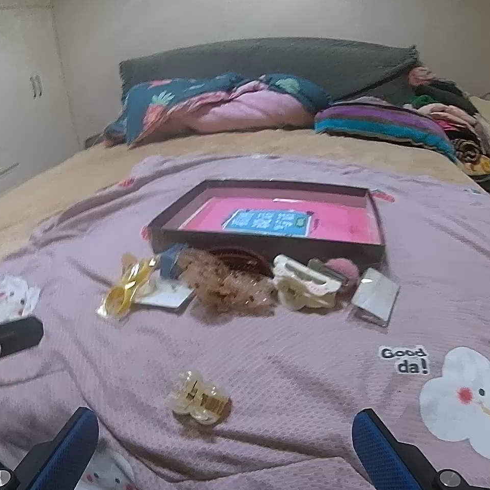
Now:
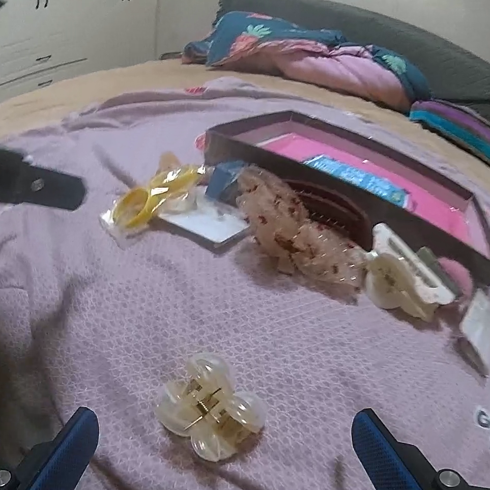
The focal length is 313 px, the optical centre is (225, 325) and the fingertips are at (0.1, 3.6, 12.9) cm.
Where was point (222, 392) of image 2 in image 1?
[198, 382]
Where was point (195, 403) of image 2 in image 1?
[187, 394]
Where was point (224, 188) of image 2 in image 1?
[170, 269]
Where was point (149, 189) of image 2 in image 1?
[123, 285]
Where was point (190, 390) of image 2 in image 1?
[183, 390]
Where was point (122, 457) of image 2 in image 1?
[157, 441]
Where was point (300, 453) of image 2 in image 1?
[256, 407]
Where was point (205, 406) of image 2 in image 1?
[192, 393]
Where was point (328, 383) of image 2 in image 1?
[263, 365]
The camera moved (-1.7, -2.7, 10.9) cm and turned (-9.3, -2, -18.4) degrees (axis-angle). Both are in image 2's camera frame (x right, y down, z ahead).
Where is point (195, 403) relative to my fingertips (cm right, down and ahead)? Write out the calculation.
In image 1: (187, 394)
Lens distortion: small
With the camera's turn undone = (187, 394) rotated by (9.3, 2, 18.4) degrees = (187, 329)
Disparity in y = 329 - 403 = -74 px
Pixels from centre = 329 - 325 = 4 px
Depth = (focal length * move down - pixels from centre * move ahead) / disparity = (313 * (-2.7) - 4 * 10.9) / (-74) = (-845.1 - 43.6) / (-74) = -888.7 / (-74) = 12.0 cm
Right of the camera = (x - centre x) * depth / focal length = (195 - 225) * 12.0 / 313 = -1.2 cm
Down from the camera = (y - centre y) * depth / focal length = (403 - 325) * 12.0 / 313 = 3.0 cm
Offset = (right, down, depth) - fingertips = (-1.2, 3.0, 12.0) - (0.1, 3.6, 12.9) = (-1.3, -0.6, -0.9) cm
Between the fingers? yes
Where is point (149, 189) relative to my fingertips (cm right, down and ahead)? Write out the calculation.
In image 1: (123, 285)
Lens distortion: too large to triangulate
Depth by eye ≈ 21.0 cm
Right of the camera ≈ -5.6 cm
Down from the camera ≈ -10.0 cm
Offset = (right, down, depth) - fingertips = (-5.6, -10.0, 21.0) - (0.1, 3.6, 12.9) = (-5.7, -13.6, 8.1) cm
Between the fingers? no
